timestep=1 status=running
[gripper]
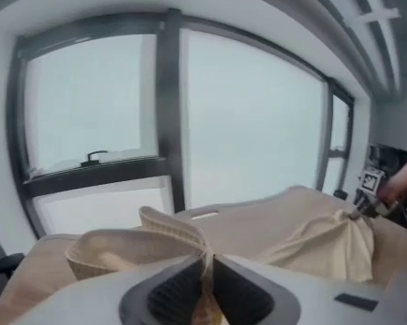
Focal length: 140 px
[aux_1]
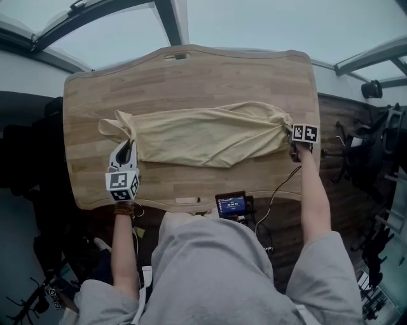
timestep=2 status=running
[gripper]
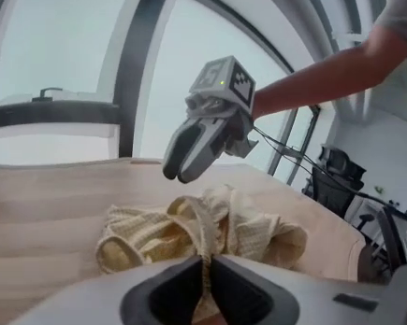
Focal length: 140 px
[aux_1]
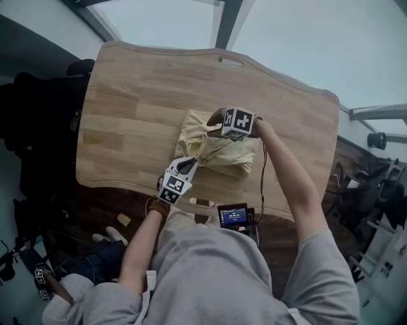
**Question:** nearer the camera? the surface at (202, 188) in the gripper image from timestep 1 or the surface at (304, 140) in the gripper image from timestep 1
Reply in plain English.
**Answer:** The nearer one is the surface at (202, 188) in the gripper image from timestep 1.

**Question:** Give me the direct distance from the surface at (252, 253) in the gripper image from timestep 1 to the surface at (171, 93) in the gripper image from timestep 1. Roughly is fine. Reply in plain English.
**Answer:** Roughly 0.76 m.

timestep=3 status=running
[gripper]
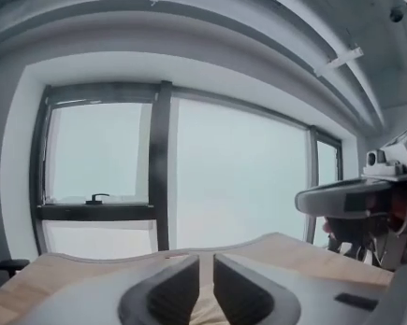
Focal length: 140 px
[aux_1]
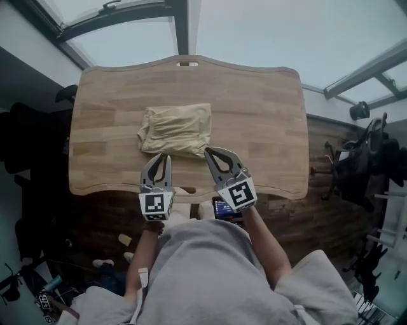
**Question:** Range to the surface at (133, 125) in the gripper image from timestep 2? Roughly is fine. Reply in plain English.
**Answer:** 0.69 m, roughly.

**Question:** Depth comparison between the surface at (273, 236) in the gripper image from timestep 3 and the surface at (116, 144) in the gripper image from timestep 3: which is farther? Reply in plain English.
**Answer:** the surface at (116, 144) in the gripper image from timestep 3

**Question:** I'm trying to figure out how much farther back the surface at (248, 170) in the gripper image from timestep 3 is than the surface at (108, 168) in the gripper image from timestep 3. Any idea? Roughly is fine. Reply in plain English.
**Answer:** By about 0.32 m.

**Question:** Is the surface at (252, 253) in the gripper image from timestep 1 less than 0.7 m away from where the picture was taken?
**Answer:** Yep.

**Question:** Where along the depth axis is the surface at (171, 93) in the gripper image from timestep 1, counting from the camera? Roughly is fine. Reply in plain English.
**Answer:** Close to 0.69 m.

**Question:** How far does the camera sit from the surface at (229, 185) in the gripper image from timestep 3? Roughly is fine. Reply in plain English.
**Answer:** 1.10 m, roughly.

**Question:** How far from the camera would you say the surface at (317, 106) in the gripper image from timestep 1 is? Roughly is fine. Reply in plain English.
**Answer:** Close to 1.24 m.

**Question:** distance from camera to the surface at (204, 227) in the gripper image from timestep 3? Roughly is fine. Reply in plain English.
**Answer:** That's 0.99 m.

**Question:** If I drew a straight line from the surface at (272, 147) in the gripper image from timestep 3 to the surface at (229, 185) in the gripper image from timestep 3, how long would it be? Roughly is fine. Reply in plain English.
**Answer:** roughly 0.61 m

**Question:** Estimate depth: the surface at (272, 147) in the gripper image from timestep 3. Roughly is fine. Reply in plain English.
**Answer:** Close to 1.30 m.

